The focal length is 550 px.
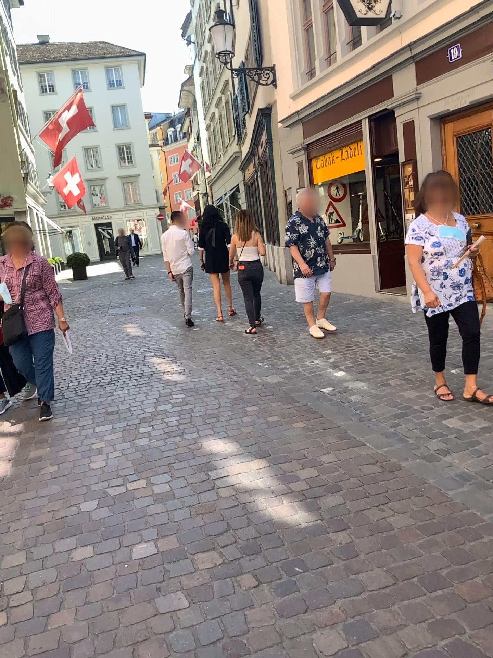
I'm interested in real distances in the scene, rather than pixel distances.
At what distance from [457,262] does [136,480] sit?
96.4 inches

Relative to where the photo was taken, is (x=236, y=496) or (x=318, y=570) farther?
(x=236, y=496)

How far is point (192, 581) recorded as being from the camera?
213 centimetres

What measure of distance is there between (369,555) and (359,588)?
21cm

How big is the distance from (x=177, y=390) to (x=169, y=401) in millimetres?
283

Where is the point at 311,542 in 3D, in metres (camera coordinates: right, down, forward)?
(0.27, 0.91, 2.32)

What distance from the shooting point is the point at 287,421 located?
3811 millimetres

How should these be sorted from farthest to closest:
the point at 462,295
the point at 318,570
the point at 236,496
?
1. the point at 462,295
2. the point at 236,496
3. the point at 318,570

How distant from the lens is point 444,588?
1.96 meters

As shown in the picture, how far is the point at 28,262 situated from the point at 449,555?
3.58m

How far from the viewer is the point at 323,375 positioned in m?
4.84

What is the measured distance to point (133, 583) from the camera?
2.15 metres

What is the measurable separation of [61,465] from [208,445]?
90 centimetres

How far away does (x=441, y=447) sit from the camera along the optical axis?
313 cm

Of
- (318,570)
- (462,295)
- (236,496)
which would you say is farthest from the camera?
(462,295)

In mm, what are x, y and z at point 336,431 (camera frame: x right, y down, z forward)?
(571, 673, 3537)

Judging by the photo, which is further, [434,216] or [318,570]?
[434,216]

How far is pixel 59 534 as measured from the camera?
256 cm

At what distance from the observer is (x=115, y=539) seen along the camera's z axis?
247 cm

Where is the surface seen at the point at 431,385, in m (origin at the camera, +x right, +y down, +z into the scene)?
(1.42, 0.45, 4.23)

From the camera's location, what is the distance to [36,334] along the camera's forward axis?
4352mm

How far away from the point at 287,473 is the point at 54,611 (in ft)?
4.46
